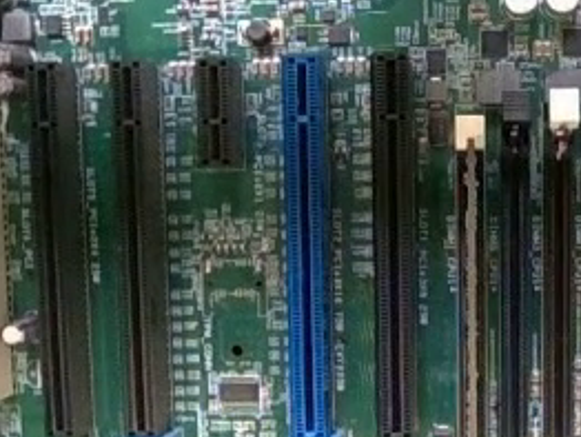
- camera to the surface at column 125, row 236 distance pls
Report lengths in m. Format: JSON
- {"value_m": 0.211}
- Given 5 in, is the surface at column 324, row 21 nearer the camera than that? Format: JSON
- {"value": false}
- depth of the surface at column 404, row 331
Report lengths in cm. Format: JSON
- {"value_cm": 20.2}
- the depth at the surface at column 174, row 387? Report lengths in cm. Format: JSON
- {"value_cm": 22.0}
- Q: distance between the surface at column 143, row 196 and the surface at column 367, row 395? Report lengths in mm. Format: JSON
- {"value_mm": 72}
